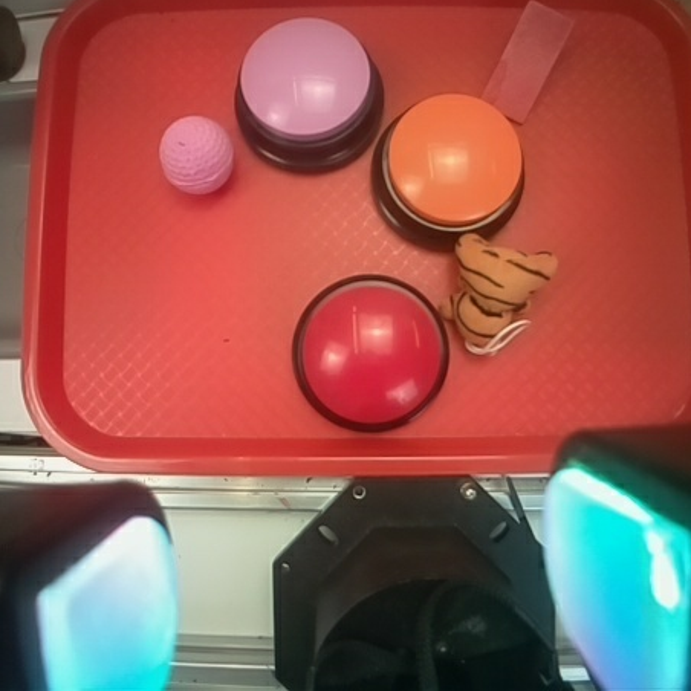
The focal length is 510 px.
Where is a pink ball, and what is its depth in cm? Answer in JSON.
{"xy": [196, 156], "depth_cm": 26.5}
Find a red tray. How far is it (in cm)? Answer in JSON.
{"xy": [84, 370], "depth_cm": 28.7}
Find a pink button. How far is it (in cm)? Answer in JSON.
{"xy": [308, 86], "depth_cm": 26.3}
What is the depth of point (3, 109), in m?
0.304
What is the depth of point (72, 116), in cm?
29.6
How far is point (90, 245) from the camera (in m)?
0.292
